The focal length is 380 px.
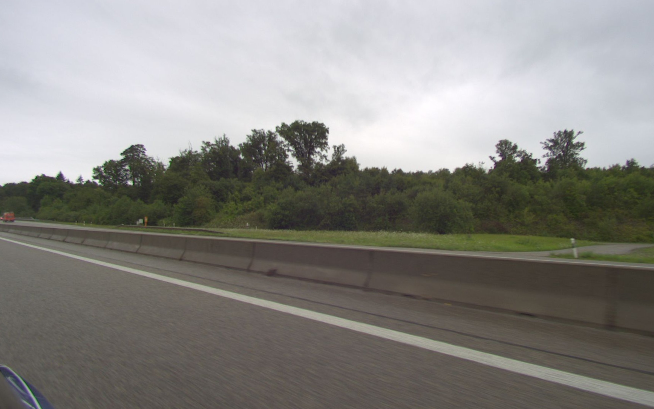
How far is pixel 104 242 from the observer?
1875cm

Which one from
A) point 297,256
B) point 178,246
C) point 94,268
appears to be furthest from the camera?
point 178,246

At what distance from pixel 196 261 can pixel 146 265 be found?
4.72ft

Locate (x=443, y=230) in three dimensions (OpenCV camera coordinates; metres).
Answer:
(15.80, 3.43, 50.73)

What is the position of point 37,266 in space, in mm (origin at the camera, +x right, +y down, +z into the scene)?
(-8959, 1854, 11706)

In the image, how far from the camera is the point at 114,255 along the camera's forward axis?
15.3 m

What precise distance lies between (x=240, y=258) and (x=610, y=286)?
27.9 feet

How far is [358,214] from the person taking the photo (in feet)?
262

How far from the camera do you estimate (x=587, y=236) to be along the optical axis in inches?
2977

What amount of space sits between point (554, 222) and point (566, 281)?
85.2m

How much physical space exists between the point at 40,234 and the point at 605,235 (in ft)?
299

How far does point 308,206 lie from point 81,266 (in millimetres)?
66170

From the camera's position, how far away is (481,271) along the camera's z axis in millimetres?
6141

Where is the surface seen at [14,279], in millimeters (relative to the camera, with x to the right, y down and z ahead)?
(-7686, 1781, 9286)

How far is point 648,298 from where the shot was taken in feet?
15.4

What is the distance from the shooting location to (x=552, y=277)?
5445mm

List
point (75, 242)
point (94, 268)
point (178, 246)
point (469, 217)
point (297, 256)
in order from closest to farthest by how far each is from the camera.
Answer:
point (297, 256) → point (94, 268) → point (178, 246) → point (75, 242) → point (469, 217)

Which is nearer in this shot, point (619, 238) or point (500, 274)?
point (500, 274)

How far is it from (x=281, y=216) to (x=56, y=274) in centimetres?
6777

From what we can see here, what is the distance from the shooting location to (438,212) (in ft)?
166

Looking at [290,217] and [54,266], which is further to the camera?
[290,217]

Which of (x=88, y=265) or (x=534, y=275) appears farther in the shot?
(x=88, y=265)

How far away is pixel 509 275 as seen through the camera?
5.85m
